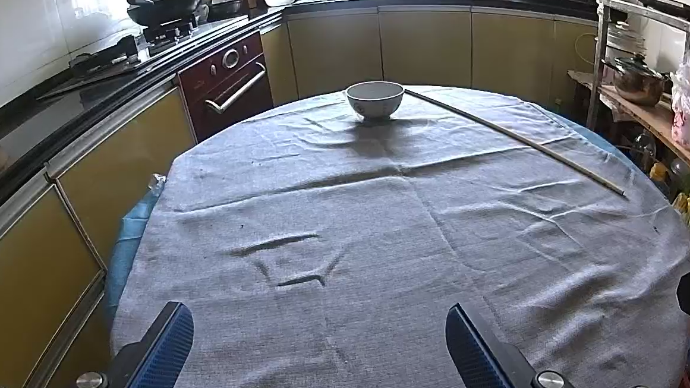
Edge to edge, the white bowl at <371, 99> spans ten centimetres.
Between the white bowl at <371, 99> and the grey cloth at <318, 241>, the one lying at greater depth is the white bowl.
